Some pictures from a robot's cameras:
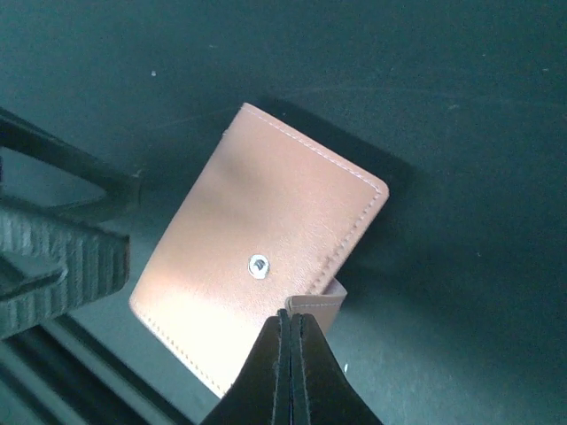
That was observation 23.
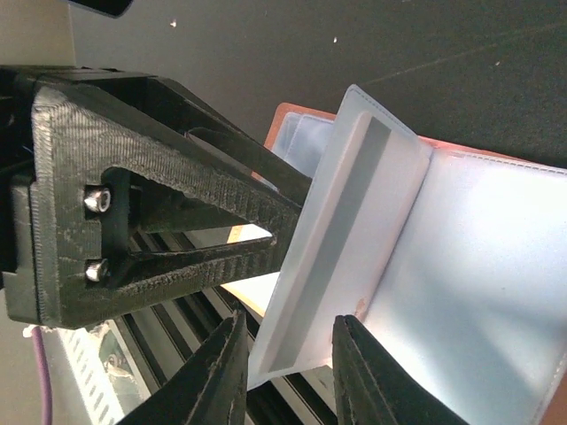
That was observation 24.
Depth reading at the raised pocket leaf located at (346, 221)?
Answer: It's roughly 107 mm from the lens.
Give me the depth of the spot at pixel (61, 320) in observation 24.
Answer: Looks like 95 mm.
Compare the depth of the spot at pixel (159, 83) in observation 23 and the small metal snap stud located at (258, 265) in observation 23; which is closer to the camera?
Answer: the small metal snap stud located at (258, 265) in observation 23
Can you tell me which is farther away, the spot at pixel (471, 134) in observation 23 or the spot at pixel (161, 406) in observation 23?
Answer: The spot at pixel (161, 406) in observation 23 is more distant.
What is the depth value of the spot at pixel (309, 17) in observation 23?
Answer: The spot at pixel (309, 17) in observation 23 sits about 161 mm away.
